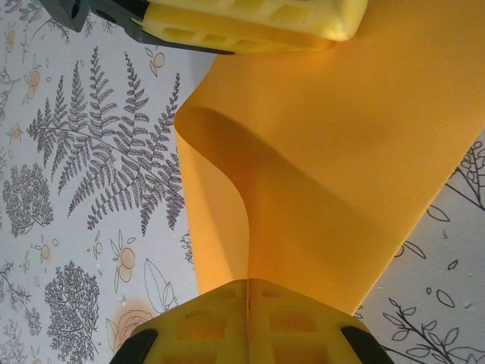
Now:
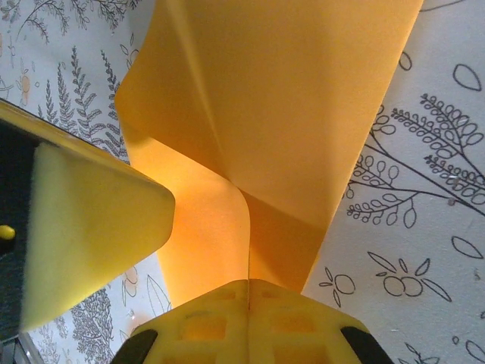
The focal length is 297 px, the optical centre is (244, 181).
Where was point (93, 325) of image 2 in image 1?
[75, 317]
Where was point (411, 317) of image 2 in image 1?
[394, 277]
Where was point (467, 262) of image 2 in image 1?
[438, 227]
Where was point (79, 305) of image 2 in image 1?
[60, 297]
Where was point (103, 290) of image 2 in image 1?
[93, 278]
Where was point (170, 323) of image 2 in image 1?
on the gripper
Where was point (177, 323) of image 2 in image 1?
on the gripper
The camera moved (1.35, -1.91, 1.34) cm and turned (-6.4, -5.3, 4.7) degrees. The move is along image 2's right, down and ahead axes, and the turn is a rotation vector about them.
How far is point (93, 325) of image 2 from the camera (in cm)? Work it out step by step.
Match in image 1: (75, 317)
Lens distortion: small
Corrected for the turn = (75, 317) rotated by (6.4, 5.3, -4.7) degrees = (125, 285)
Parallax in y = 285 − 325 = -40 px
Pixels from centre = 285 − 181 = 104 px
Depth = (focal length × move down − pixels from centre × move ahead) ÷ parallax = (297 × (-1.91) − 104 × 1.34) ÷ (-40) = (-567.27 − 139.36) ÷ (-40) = -706.63 ÷ (-40) = 17.7 cm
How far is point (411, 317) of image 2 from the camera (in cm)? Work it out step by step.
Match in image 1: (394, 277)
Lens distortion: small
Corrected for the turn = (394, 277) rotated by (6.4, 5.3, -4.7) degrees = (432, 232)
Parallax in y = 232 − 317 = -85 px
Pixels from centre = 232 − 181 = 51 px
Depth = (focal length × move down − pixels from centre × move ahead) ÷ parallax = (297 × (-1.91) − 51 × 1.34) ÷ (-85) = (-567.27 − 68.34) ÷ (-85) = -635.61 ÷ (-85) = 7.5 cm
